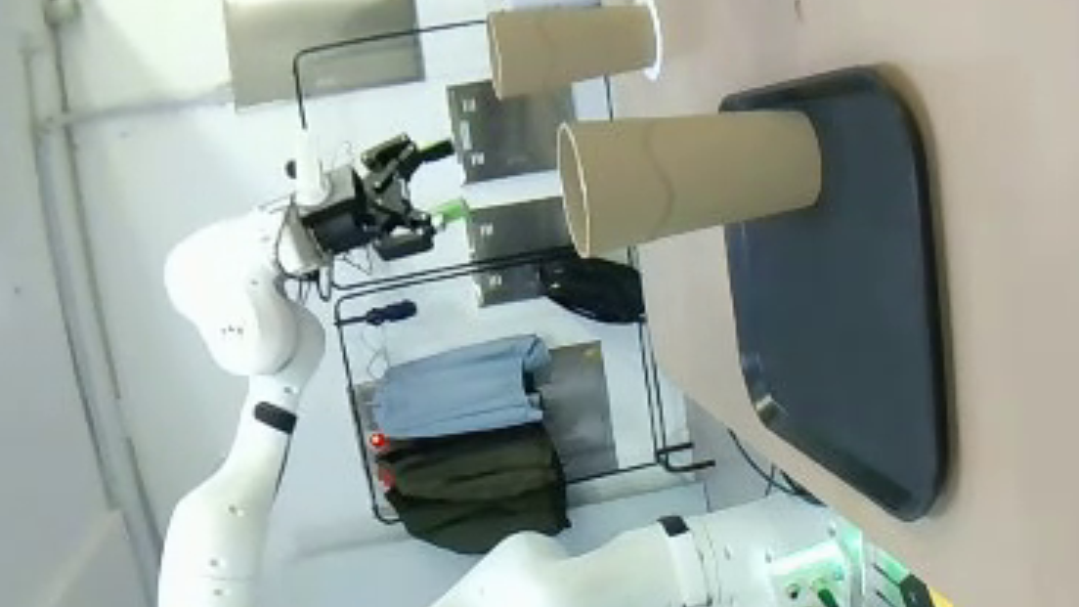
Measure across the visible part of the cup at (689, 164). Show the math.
Physical span ≈ 6.8 cm
Edges: (685, 119), (695, 227)
Span in the image = √((695 − 685)² + (227 − 119)²) = 108 px
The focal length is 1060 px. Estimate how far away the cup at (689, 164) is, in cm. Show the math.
Depth = focal length × physical span / span in the image = 1060 × 6.8 / 108 = 66.7 cm
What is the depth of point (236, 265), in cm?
104.0
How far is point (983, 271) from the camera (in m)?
0.500
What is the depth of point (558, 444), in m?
4.622
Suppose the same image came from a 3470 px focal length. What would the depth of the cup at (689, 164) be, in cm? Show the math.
Depth = focal length × physical span / span in the image = 3470 × 6.8 / 108 = 218.5 cm
